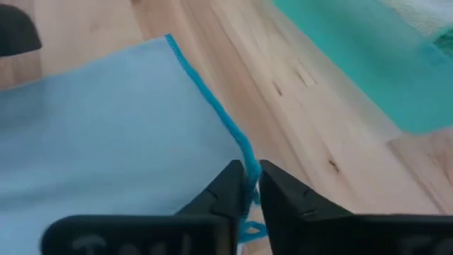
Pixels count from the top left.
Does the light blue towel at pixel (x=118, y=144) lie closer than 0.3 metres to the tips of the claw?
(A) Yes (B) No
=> (A)
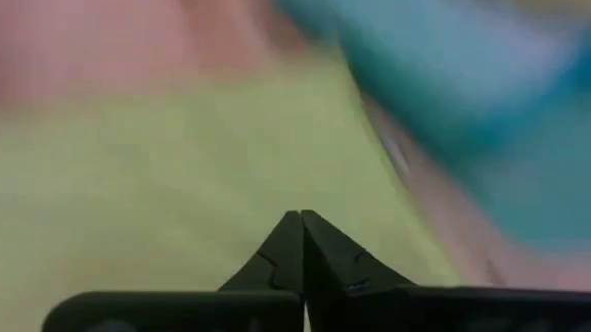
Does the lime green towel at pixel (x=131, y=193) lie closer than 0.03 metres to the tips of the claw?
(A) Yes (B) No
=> (B)
